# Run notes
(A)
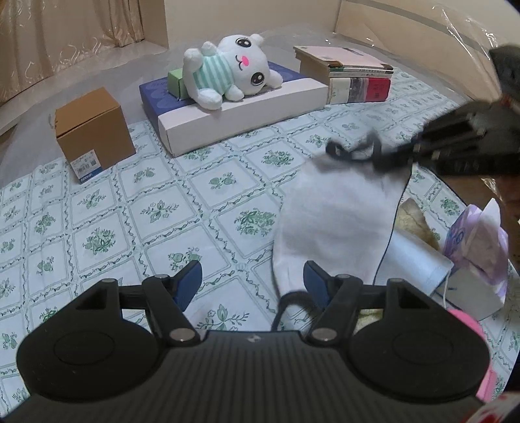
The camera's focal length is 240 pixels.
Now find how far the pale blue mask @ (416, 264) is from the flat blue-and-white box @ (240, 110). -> around 34.8 cm
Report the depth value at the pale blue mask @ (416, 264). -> around 18.9 cm
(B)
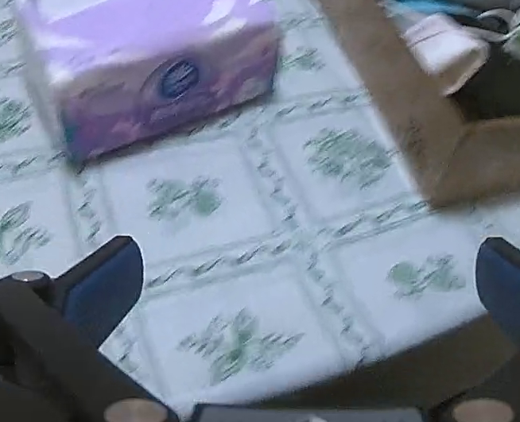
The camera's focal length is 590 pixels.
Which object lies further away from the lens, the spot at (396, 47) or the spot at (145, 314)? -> the spot at (396, 47)
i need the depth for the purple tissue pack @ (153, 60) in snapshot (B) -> around 28.8 cm
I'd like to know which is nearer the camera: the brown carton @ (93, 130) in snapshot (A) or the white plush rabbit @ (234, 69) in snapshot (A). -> the brown carton
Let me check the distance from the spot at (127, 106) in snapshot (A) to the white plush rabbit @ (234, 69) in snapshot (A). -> around 32.7 cm
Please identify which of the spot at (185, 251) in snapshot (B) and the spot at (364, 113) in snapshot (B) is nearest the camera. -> the spot at (185, 251) in snapshot (B)
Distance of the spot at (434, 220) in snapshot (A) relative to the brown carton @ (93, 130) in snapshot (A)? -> around 55.9 cm
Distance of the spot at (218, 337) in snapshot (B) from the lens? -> around 26.8 cm
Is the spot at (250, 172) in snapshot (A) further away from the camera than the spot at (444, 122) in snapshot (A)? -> yep
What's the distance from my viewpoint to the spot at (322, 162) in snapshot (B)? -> around 33.3 cm
